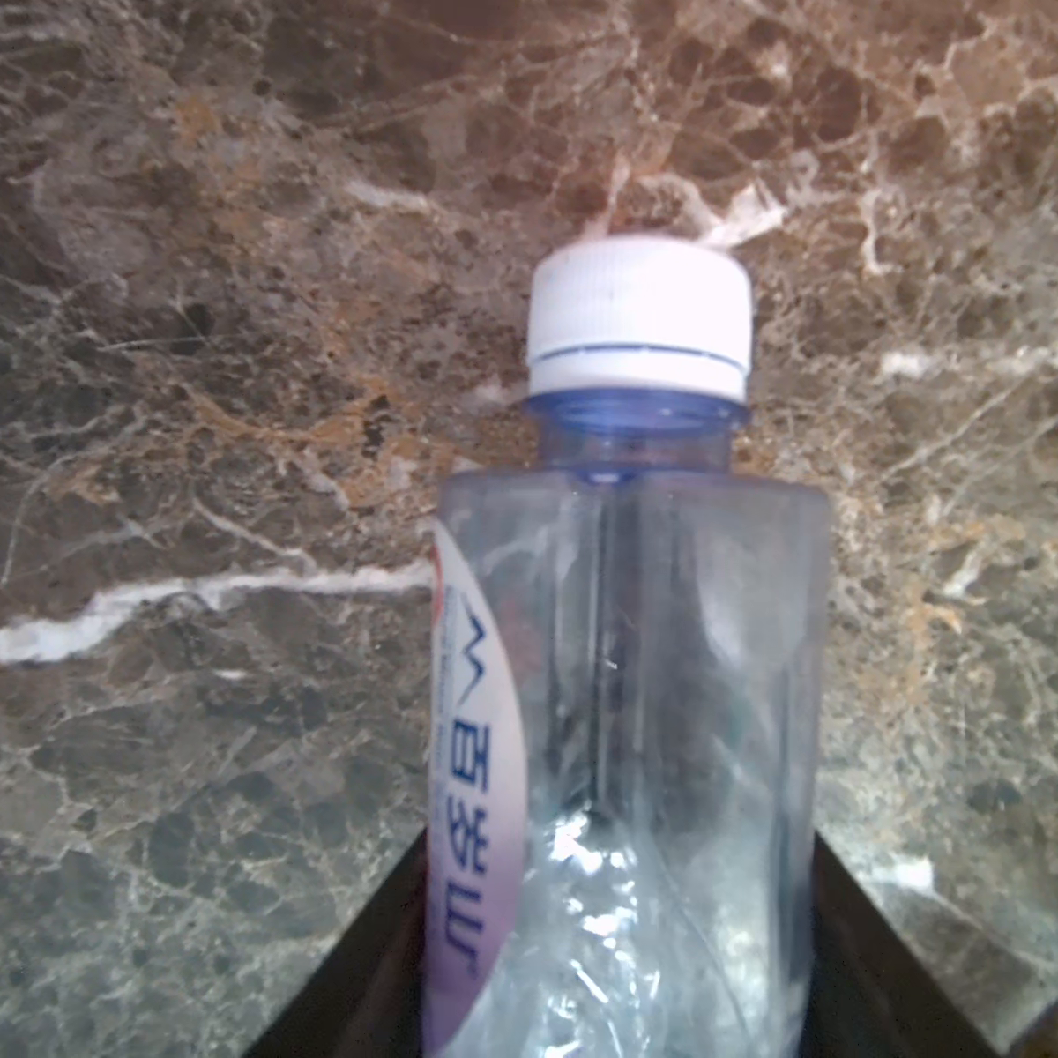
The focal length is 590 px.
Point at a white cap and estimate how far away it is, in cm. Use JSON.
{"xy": [642, 302], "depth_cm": 6.4}
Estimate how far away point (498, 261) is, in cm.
11.5
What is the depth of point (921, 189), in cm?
11.6
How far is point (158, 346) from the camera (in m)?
0.115
